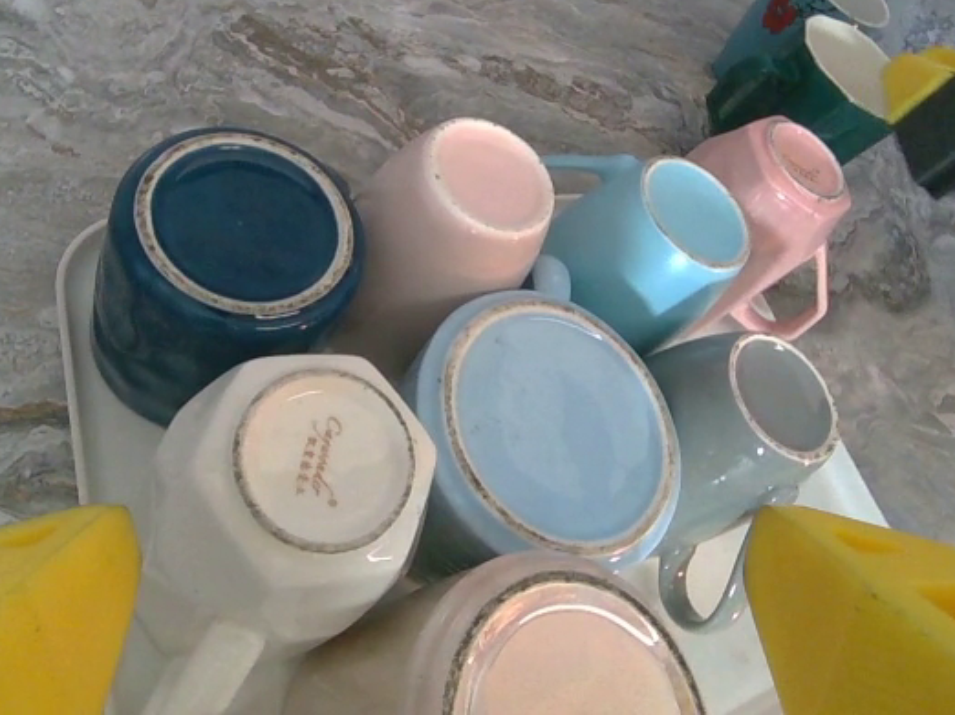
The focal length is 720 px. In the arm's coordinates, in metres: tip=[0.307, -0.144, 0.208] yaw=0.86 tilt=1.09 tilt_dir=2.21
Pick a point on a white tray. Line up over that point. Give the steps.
White tray: pixel (116, 441)
Where the gripper would land: (274, 648)
Gap right in the picture ≈ -0.051 m
Gap up in the picture ≈ 0.075 m
Picture right, in the arm's axes = (cos(yaw), sin(yaw)) = (cos(0.86), sin(0.86)) = (0.652, 0.758)
Picture up, in the arm's axes = (-sin(yaw), cos(yaw)) = (-0.758, 0.652)
Move = gap right · picture right + gap up · picture up = -0.051 · (0.652, 0.758) + 0.075 · (-0.758, 0.652) = (-0.090, 0.010) m
New position = tip + move = (0.307, -0.144) + (-0.090, 0.010) = (0.217, -0.134) m
Length of the move = √((-0.090)² + 0.010²) = 0.091 m
Lined up before moving (within 0.02 m)? 0.091 ≥ 0.02, so no
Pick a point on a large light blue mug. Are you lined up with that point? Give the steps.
Large light blue mug: pixel (652, 244)
Where the gripper would land: (274, 648)
Gap right in the picture ≈ 0.129 m
Gap up in the picture ≈ 0.149 m
Picture right, in the arm's axes = (cos(yaw), sin(yaw)) = (cos(0.86), sin(0.86)) = (0.652, 0.758)
Picture up, in the arm's axes = (-sin(yaw), cos(yaw)) = (-0.758, 0.652)
Move = gap right · picture right + gap up · picture up = 0.129 · (0.652, 0.758) + 0.149 · (-0.758, 0.652) = (-0.029, 0.195) m
New position = tip + move = (0.307, -0.144) + (-0.029, 0.195) = (0.278, 0.051) m
Length of the move = √((-0.029)² + 0.195²) = 0.197 m
Lined up (within 0.02 m)? 0.197 ≥ 0.02, so no
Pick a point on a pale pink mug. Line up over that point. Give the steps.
Pale pink mug: pixel (456, 211)
Where the gripper would land: (274, 648)
Gap right in the picture ≈ 0.041 m
Gap up in the picture ≈ 0.134 m
Picture right, in the arm's axes = (cos(yaw), sin(yaw)) = (cos(0.86), sin(0.86)) = (0.652, 0.758)
Picture up, in the arm's axes = (-sin(yaw), cos(yaw)) = (-0.758, 0.652)
Move = gap right · picture right + gap up · picture up = 0.041 · (0.652, 0.758) + 0.134 · (-0.758, 0.652) = (-0.075, 0.118) m
New position = tip + move = (0.307, -0.144) + (-0.075, 0.118) = (0.232, -0.026) m
Length of the move = √((-0.075)² + 0.118²) = 0.140 m
Lined up before moving (within 0.02 m)? 0.140 ≥ 0.02, so no
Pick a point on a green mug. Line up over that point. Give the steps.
Green mug: pixel (822, 83)
Where the gripper would land: (274, 648)
Gap right in the picture ≈ 0.267 m
Gap up in the picture ≈ 0.296 m
Picture right, in the arm's axes = (cos(yaw), sin(yaw)) = (cos(0.86), sin(0.86)) = (0.652, 0.758)
Picture up, in the arm's axes = (-sin(yaw), cos(yaw)) = (-0.758, 0.652)
Move = gap right · picture right + gap up · picture up = 0.267 · (0.652, 0.758) + 0.296 · (-0.758, 0.652) = (-0.050, 0.395) m
New position = tip + move = (0.307, -0.144) + (-0.050, 0.395) = (0.257, 0.251) m
Length of the move = √((-0.050)² + 0.395²) = 0.398 m
Lined up before moving (within 0.02 m)? 0.398 ≥ 0.02, so no
